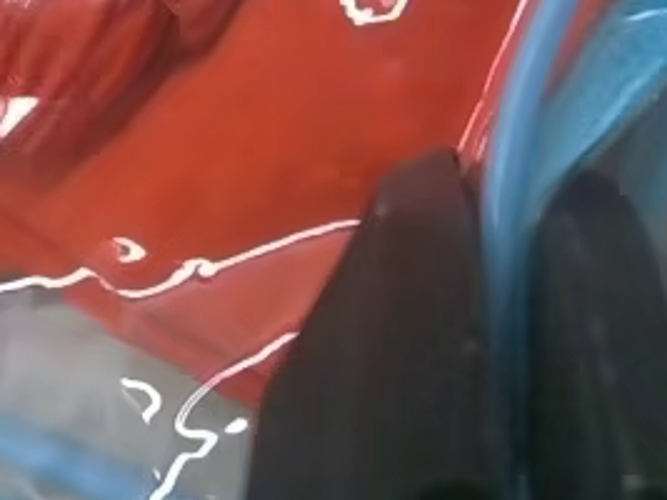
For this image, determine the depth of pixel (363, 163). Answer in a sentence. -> Looking through the camera, pixel (363, 163) is about 11.0 cm away.
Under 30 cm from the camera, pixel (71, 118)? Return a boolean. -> True
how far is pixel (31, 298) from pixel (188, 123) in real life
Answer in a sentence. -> The segment joining pixel (188, 123) and pixel (31, 298) has a length of 3.3 cm.
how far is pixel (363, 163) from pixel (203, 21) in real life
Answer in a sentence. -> The direct distance between pixel (203, 21) and pixel (363, 163) works out to 2.9 cm.
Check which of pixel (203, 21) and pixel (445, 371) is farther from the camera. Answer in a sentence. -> Ranking pixel (203, 21) and pixel (445, 371) by depth, the farther comes out as pixel (203, 21).
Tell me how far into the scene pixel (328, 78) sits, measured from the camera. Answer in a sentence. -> In camera coordinates, pixel (328, 78) has a depth of 11.4 cm.
